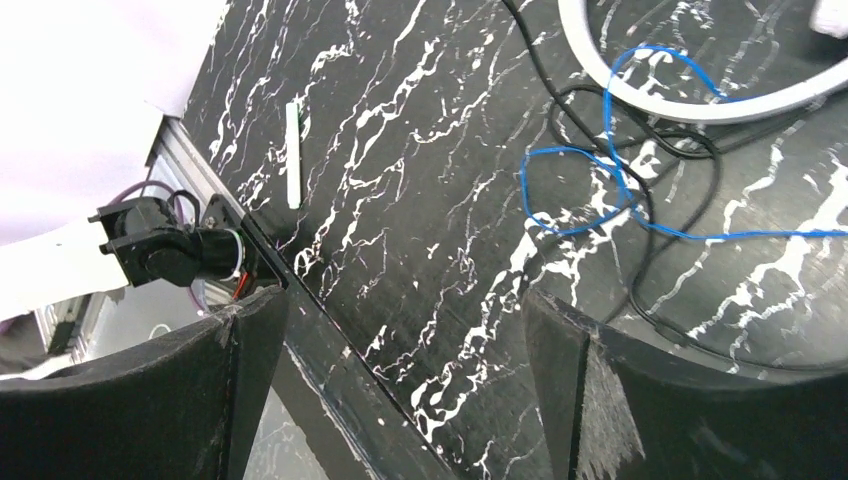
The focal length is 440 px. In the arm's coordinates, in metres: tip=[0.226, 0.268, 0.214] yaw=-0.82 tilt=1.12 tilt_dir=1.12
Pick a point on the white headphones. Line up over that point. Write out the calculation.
White headphones: at (796, 95)
Where the gripper would land: (577, 296)
Gap right in the picture ≈ 0.127 m
Gap up in the picture ≈ 0.099 m
Picture right, in the arm's axes = (cos(yaw), sin(yaw)) = (cos(-0.82), sin(-0.82)) = (0.682, -0.731)
Picture up, in the arm's axes = (-sin(yaw), cos(yaw)) = (0.731, 0.682)
Move = gap right × picture right + gap up × picture up = 0.127 × (0.682, -0.731) + 0.099 × (0.731, 0.682) = (0.159, -0.025) m
Goal = tip + move = (0.226, 0.268) + (0.159, -0.025) = (0.385, 0.243) m
Distance to move = √(0.159² + (-0.025)²) = 0.161 m
Lined up to begin with (within 0.02 m)? 0.161 ≥ 0.02, so no
